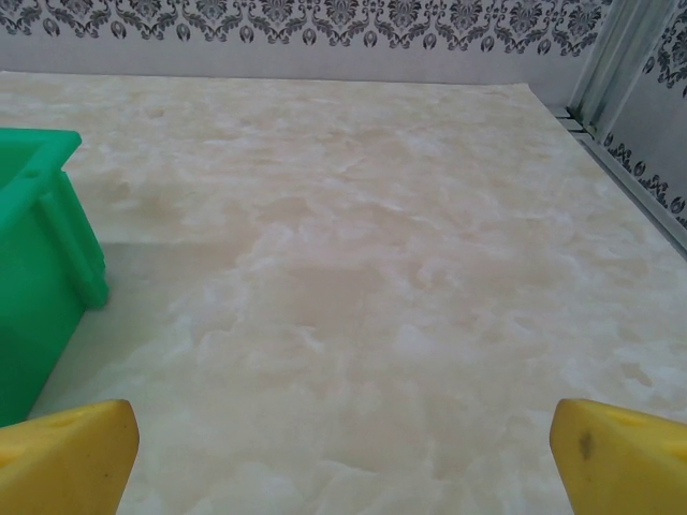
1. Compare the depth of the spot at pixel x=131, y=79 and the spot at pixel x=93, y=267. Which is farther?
The spot at pixel x=131, y=79
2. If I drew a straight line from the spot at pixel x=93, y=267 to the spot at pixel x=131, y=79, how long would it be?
About 0.295 m
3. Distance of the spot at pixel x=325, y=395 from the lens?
About 0.187 m
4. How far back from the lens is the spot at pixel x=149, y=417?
About 0.175 m
